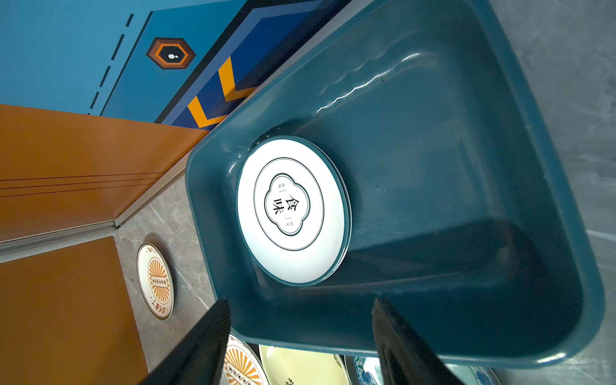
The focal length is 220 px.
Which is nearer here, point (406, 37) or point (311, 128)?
point (406, 37)

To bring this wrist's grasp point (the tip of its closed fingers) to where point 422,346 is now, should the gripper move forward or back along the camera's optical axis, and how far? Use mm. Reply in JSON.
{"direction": "back", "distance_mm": 29}

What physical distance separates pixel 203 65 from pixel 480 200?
0.327 meters

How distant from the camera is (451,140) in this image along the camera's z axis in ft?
0.638

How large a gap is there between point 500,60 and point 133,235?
0.795 meters

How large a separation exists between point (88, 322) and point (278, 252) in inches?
28.48

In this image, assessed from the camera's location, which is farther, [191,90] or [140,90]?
[191,90]

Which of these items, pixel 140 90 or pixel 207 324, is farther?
pixel 140 90

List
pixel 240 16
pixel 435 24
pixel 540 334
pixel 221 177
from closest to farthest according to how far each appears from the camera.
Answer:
1. pixel 540 334
2. pixel 435 24
3. pixel 240 16
4. pixel 221 177

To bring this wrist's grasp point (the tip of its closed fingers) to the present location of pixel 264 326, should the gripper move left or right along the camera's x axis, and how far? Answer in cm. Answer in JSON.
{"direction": "left", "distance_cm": 4.5}

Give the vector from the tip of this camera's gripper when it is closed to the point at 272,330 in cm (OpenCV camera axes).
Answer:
(-3.3, 11.6, 17.2)

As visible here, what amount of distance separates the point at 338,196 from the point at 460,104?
5.22 inches

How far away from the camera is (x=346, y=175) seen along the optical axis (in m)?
0.251

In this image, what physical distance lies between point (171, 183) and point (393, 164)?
0.460 metres

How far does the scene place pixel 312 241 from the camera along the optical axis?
267 millimetres

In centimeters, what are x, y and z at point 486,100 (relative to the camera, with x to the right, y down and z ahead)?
(13.6, -5.9, 15.8)

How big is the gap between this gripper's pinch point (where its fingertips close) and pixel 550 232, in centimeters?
16.0

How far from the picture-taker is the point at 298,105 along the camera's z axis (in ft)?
0.825

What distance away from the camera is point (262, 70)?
314mm

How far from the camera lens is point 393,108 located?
0.217 meters

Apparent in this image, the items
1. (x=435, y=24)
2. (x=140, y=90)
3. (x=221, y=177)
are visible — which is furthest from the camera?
(x=221, y=177)

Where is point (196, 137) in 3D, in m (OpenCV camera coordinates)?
(-0.205, -0.090, 0.428)

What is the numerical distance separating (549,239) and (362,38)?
18.4cm

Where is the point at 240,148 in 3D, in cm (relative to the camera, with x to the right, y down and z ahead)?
(-8.8, -5.1, 31.2)

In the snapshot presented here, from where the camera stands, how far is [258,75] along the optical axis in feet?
1.050

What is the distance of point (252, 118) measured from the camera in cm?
25.4

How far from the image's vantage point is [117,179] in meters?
0.470
